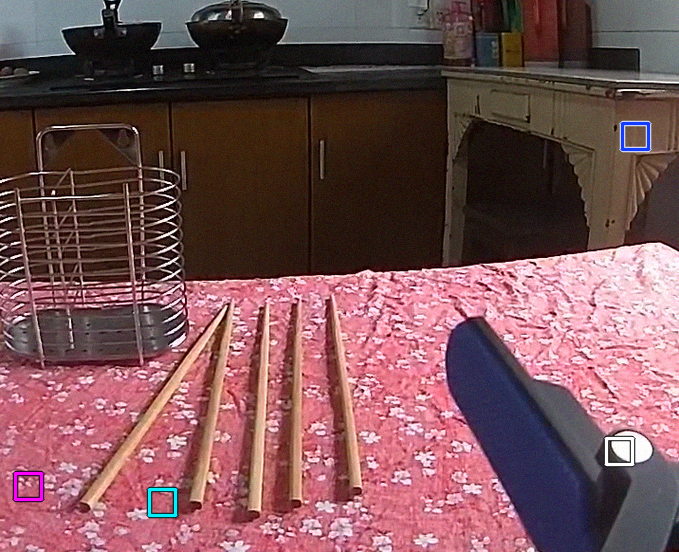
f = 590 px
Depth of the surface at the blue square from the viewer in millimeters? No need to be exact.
882
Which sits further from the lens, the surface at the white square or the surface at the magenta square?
surface at the magenta square
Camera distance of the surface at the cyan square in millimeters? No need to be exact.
279
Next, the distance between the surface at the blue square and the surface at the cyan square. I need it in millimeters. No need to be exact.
910
